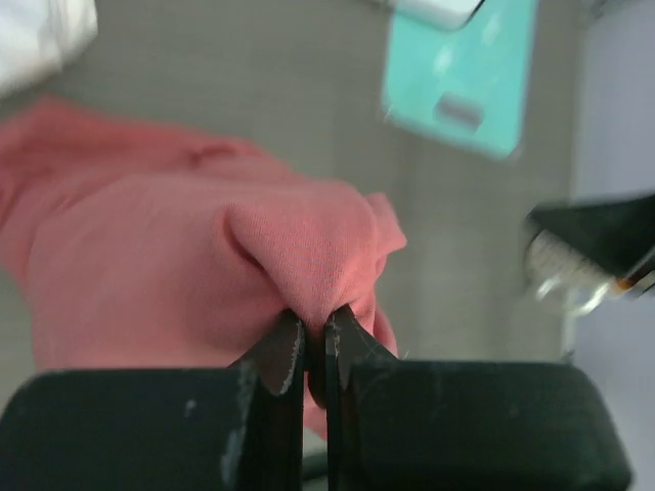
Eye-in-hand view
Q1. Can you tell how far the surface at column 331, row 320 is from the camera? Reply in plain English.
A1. Looking through the camera, the surface at column 331, row 320 is about 11.2 centimeters away.

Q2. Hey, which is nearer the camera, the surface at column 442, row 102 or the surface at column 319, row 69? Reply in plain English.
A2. In the comparison between the surface at column 442, row 102 and the surface at column 319, row 69, the closer to the camera is the surface at column 319, row 69.

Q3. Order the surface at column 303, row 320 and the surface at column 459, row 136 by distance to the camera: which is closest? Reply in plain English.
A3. Checking the surface at column 303, row 320 against the surface at column 459, row 136, the one with less depth is the surface at column 303, row 320.

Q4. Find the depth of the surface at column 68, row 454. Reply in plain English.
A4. In camera coordinates, the surface at column 68, row 454 has a depth of 3.0 centimeters.

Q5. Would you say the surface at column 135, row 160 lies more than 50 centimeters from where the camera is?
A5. No

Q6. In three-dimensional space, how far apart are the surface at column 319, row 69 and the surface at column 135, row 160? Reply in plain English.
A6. The Euclidean distance from the surface at column 319, row 69 to the surface at column 135, row 160 measures 22.9 centimeters.

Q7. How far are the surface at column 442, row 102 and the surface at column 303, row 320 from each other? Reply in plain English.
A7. The surface at column 442, row 102 and the surface at column 303, row 320 are 50.6 centimeters apart.

